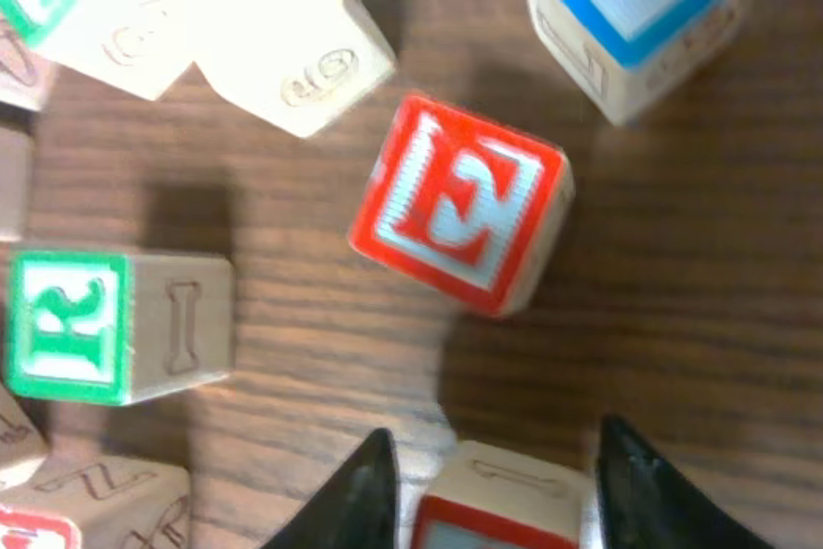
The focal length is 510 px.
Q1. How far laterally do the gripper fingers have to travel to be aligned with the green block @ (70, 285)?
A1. Close to 8 cm to the left.

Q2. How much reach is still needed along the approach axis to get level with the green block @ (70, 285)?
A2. Roughly 2 cm ahead of the tips.

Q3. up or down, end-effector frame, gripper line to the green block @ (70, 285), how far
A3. It's 3 cm up.

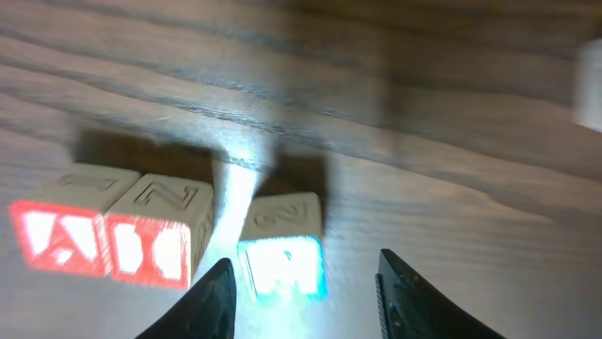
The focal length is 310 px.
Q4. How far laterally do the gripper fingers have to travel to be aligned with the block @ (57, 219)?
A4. Close to 8 cm to the left.

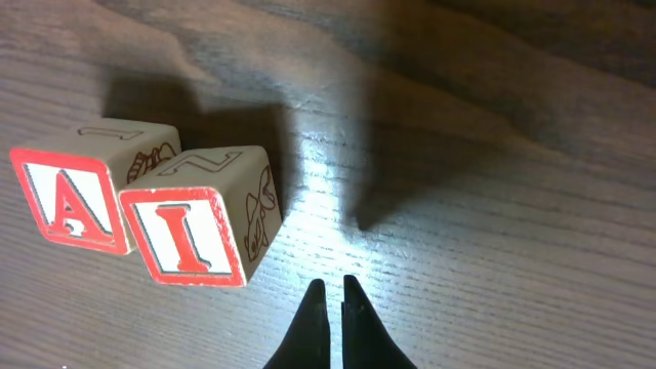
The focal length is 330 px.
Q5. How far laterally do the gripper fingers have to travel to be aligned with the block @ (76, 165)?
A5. Close to 6 cm to the left.

